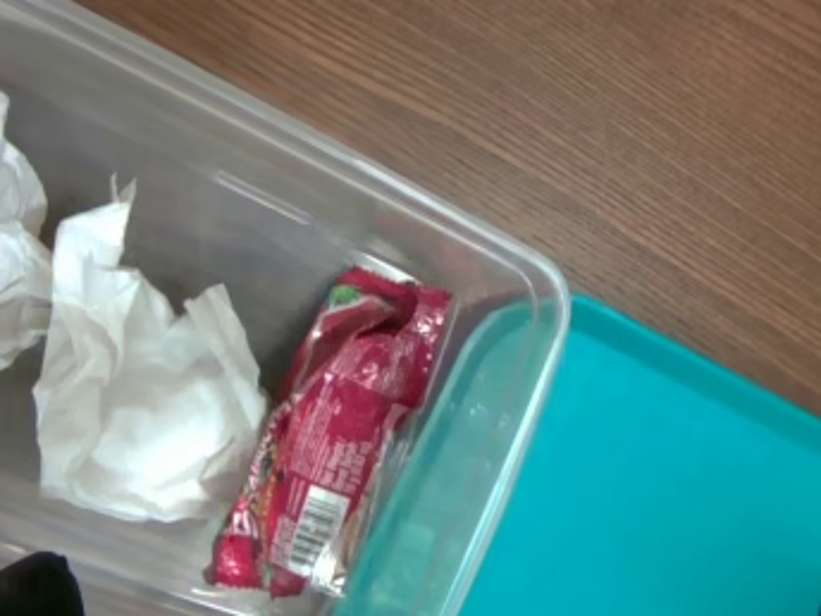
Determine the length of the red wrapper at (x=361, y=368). around 12.5 cm
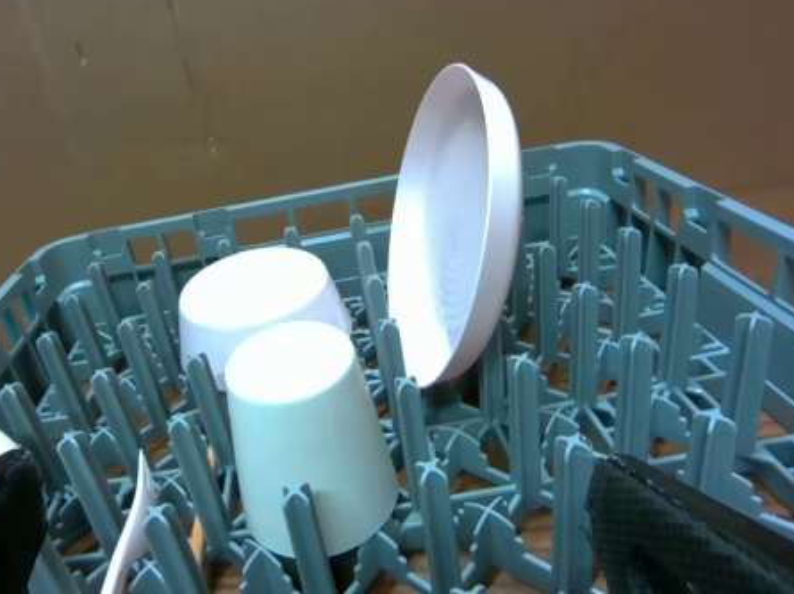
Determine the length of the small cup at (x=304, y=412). around 10.1 cm
